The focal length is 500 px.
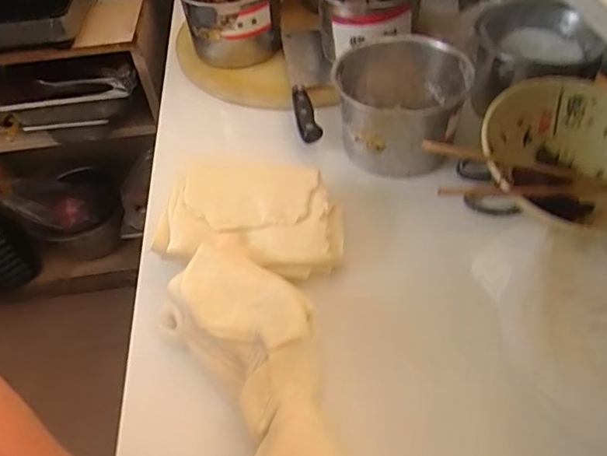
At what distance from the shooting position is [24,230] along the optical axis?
4.127 feet

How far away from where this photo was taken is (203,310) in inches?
16.75

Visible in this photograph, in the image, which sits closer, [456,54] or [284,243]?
[284,243]

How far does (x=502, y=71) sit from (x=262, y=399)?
17.54 inches

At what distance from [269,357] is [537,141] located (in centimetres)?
38.8

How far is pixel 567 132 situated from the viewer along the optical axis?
0.556 metres

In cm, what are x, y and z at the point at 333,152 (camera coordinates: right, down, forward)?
(3.9, -9.8, 66.1)

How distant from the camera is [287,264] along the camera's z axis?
0.489 m

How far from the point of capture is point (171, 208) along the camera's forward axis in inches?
19.81

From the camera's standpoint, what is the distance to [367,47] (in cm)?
62.1

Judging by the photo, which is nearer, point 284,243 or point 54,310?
point 284,243

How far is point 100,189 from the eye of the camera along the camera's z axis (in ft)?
4.437

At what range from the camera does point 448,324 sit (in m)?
0.461

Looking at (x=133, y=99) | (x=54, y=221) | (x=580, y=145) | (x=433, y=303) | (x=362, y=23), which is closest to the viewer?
(x=433, y=303)

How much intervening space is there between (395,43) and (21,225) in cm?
105.4

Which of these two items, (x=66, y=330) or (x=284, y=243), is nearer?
(x=284, y=243)

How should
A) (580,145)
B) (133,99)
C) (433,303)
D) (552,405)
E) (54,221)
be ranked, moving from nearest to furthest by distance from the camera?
(552,405) → (433,303) → (580,145) → (133,99) → (54,221)

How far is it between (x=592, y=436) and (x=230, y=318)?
29.7 centimetres

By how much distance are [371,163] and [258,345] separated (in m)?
0.284

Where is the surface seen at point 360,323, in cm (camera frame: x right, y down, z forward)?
(5.5, 9.2, 48.7)

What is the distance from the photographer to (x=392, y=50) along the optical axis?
62.5cm

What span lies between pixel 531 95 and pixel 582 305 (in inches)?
9.19

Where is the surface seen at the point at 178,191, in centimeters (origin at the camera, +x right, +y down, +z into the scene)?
(-12.6, -3.7, 50.7)
